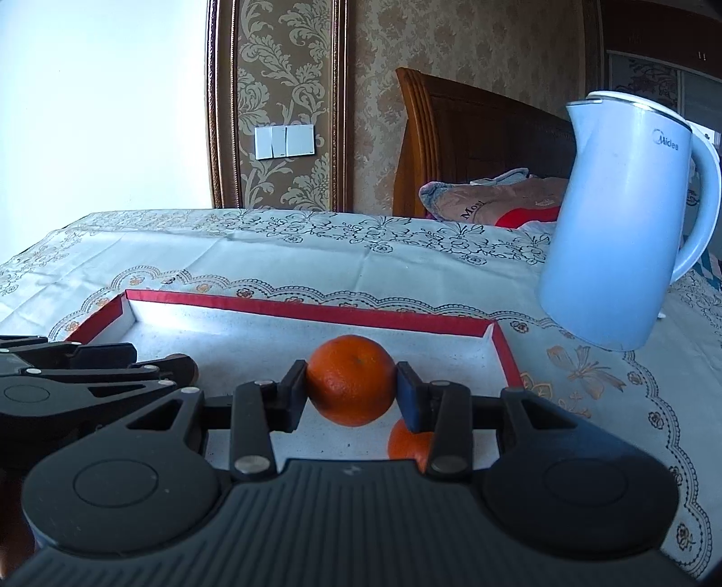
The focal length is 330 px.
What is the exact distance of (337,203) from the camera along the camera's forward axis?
103.6cm

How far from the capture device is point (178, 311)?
0.833 ft

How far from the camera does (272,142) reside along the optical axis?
833 mm

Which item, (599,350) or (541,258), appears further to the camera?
(541,258)

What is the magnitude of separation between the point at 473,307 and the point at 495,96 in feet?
4.518

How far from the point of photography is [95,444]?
0.163 ft

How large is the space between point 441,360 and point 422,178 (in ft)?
3.061

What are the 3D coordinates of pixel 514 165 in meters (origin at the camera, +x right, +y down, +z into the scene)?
(0.766, -0.561, 1.370)

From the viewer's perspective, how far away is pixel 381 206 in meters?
1.187

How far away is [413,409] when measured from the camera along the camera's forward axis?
98mm

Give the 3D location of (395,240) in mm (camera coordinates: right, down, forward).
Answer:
(60, -60, 446)

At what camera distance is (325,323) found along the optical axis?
0.243 meters

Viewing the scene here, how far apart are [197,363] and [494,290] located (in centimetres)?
29.4

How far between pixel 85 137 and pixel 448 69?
1.276m

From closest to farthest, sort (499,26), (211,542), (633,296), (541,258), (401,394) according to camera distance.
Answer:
(211,542) < (401,394) < (633,296) < (541,258) < (499,26)

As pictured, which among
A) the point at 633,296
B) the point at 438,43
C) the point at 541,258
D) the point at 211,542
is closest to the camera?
the point at 211,542

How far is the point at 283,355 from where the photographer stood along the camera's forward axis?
0.785 ft

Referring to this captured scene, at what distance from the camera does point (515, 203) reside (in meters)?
0.986

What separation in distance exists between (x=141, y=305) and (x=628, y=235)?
0.432 m

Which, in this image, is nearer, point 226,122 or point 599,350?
point 599,350

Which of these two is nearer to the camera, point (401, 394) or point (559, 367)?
point (401, 394)

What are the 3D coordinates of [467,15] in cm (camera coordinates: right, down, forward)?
(49.9, -115.1, 102.4)

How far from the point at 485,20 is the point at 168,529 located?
1.745 metres
